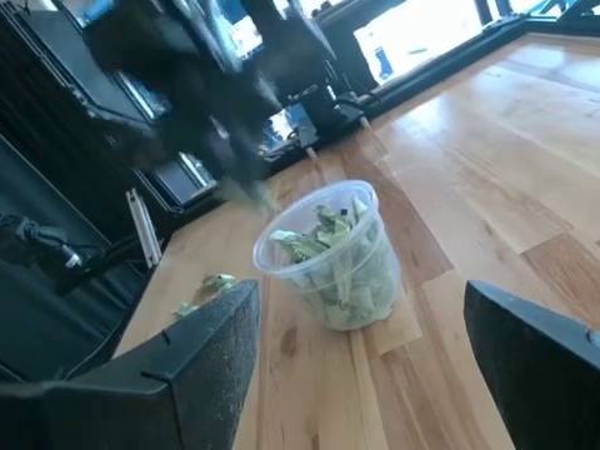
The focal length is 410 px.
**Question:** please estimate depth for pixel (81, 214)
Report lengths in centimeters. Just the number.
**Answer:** 193.1

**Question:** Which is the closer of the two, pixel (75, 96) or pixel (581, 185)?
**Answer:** pixel (581, 185)

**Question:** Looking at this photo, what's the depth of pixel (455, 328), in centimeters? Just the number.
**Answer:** 27.0

